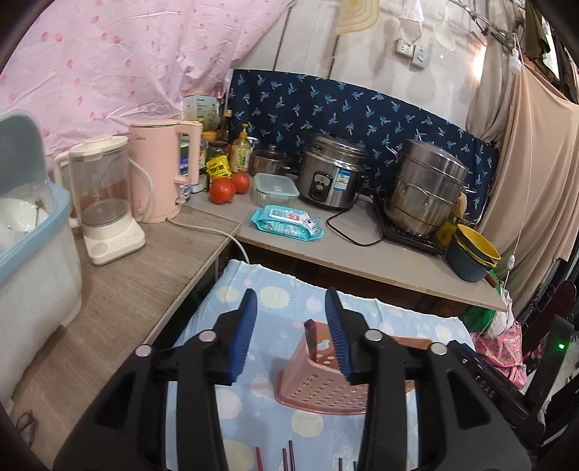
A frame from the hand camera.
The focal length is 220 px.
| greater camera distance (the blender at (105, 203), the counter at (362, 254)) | the counter |
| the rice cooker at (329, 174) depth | 29.5 inches |
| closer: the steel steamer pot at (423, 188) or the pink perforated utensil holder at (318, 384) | the pink perforated utensil holder |
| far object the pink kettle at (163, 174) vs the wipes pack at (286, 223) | the wipes pack |
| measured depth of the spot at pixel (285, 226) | 23.9 inches |
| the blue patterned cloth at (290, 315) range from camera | 16.0 inches |
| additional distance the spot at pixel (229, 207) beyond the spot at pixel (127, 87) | 12.2 inches |
